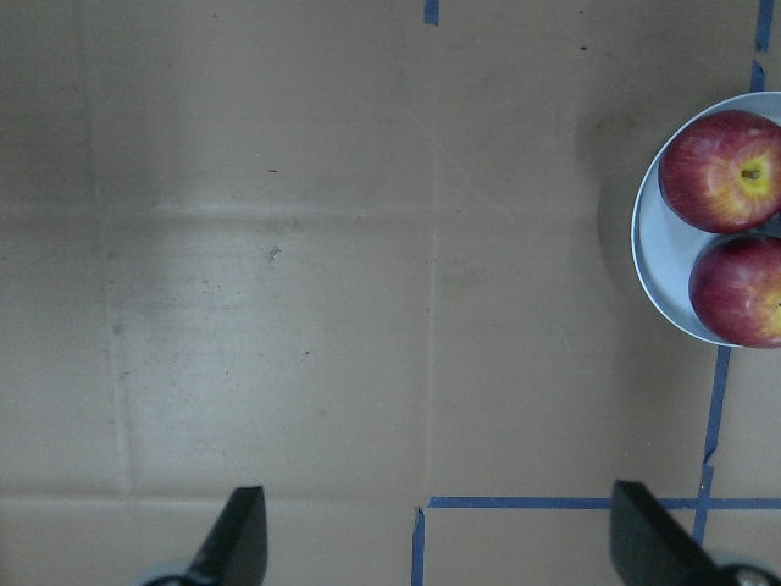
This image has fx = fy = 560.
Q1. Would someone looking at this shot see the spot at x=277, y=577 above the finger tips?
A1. No.

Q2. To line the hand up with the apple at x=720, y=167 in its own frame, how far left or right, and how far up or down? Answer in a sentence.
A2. To center the apple at x=720, y=167 on the tool axis, the gripper moves 188 mm right and 118 mm up.

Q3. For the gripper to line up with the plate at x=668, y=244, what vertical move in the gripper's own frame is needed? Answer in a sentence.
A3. Looking through the wrist camera, the vertical separation between the gripper's forward line and the plate at x=668, y=244 is 70 mm up.

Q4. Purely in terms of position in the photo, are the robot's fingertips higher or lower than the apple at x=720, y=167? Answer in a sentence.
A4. In the photo, the robot's fingertips appear lower than the apple at x=720, y=167.

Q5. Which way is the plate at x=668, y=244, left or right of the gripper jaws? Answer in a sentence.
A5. Compared with the jaws, the plate at x=668, y=244 is off to the right.

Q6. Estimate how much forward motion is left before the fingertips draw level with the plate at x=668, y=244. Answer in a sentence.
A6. Along the tool axis, the plate at x=668, y=244 sits beyond the tool tip by 260 mm.

